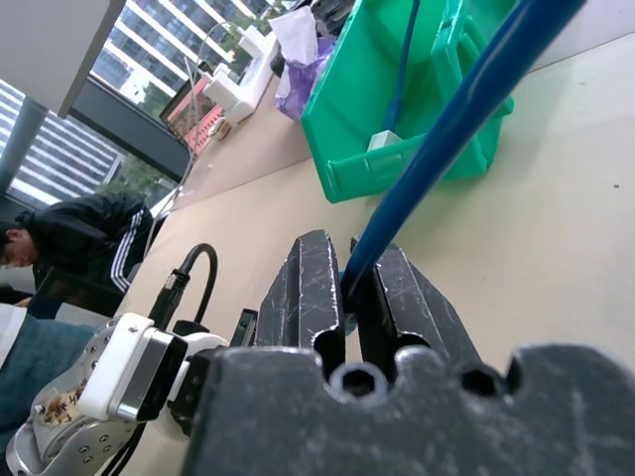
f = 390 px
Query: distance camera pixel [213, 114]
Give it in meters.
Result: Pixel [213, 114] sits about 0.861 meters away.
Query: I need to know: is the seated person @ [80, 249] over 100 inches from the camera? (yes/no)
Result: No
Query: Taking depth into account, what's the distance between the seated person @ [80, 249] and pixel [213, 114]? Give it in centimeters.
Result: I'd say 63.9 centimeters.
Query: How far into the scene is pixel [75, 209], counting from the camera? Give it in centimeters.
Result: Approximately 115.5 centimeters.
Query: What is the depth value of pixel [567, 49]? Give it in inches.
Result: 9.8 inches from the camera.
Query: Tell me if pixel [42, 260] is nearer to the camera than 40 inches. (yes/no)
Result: No
